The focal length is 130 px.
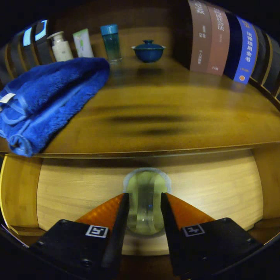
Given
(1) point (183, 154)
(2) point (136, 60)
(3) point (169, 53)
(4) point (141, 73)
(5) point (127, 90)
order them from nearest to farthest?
1. (1) point (183, 154)
2. (5) point (127, 90)
3. (4) point (141, 73)
4. (2) point (136, 60)
5. (3) point (169, 53)

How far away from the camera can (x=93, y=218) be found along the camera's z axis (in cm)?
7.6

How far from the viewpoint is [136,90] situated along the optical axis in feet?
0.528

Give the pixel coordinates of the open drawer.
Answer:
[204, 187]

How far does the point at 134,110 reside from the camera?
0.134 meters

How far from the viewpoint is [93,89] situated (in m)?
0.161

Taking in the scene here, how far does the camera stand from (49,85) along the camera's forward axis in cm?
10.0

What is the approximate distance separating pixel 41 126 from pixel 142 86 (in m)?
0.141

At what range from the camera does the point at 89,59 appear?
13.4 cm

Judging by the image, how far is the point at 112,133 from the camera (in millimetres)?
118

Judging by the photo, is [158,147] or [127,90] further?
[127,90]

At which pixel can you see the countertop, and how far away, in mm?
[165,116], 125 mm

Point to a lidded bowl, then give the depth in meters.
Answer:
(148, 51), 0.195 meters

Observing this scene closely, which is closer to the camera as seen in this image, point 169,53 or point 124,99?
point 124,99

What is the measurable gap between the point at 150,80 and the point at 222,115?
12.2cm

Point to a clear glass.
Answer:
[144, 202]

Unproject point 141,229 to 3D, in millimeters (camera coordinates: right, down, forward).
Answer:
(0, 99, 93)

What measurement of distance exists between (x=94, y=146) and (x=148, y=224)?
0.100m

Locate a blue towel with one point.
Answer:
(49, 101)

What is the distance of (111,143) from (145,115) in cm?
4.9

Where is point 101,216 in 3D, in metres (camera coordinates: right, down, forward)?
(-0.032, 0.069, 0.080)

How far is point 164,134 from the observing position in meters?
0.112
